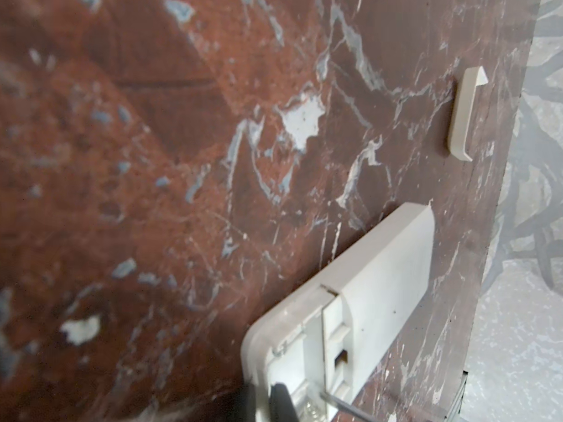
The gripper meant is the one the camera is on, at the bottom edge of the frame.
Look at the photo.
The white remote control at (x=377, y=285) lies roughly 64 mm from the fingertips.
